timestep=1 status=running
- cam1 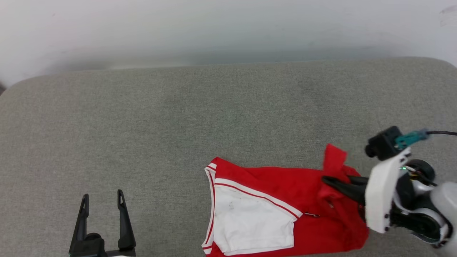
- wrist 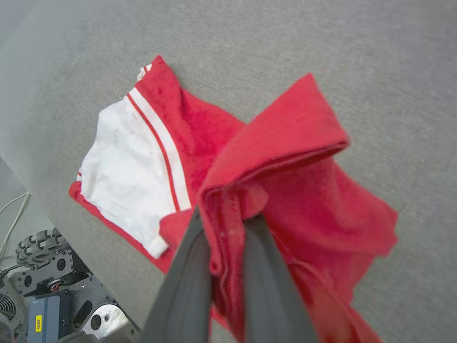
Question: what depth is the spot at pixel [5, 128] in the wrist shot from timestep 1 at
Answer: 349 mm or so.

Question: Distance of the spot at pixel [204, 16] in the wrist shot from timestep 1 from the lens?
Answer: The camera is 283 mm from the spot at pixel [204, 16] in the wrist shot from timestep 1.

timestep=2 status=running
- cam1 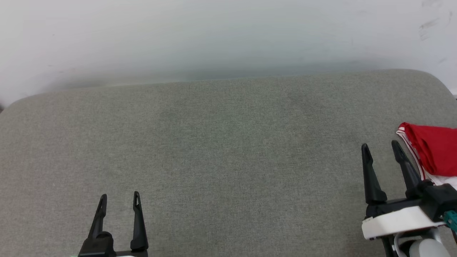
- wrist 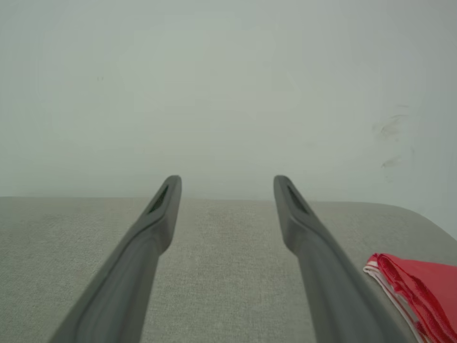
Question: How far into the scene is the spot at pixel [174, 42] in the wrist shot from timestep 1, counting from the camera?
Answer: The camera is 282 mm from the spot at pixel [174, 42] in the wrist shot from timestep 1.

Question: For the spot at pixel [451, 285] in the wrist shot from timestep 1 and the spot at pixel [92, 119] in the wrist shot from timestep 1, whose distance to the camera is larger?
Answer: That's the spot at pixel [92, 119] in the wrist shot from timestep 1.

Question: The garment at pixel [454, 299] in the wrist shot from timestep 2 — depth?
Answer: Roughly 211 mm.

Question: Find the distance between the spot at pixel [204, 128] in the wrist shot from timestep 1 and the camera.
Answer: Looks like 228 mm.

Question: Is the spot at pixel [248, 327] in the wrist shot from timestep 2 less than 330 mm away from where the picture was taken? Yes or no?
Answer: yes

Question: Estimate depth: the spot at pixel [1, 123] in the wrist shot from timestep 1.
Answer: 357 mm.

